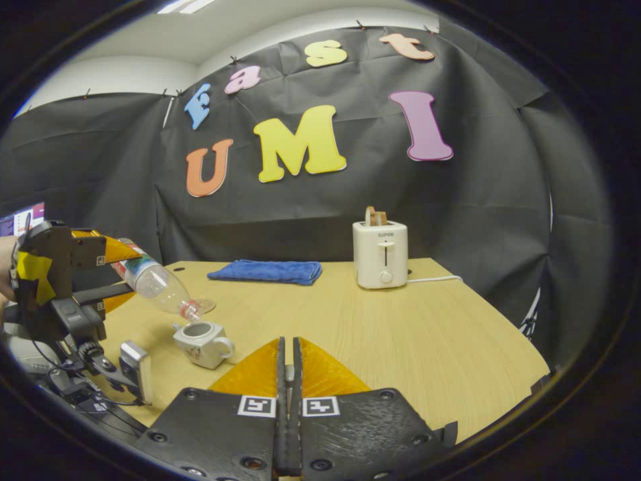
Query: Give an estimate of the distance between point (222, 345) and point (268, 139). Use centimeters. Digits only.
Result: 82.4
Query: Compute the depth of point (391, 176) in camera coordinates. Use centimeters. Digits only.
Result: 61.6
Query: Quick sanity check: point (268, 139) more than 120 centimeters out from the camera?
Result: No.
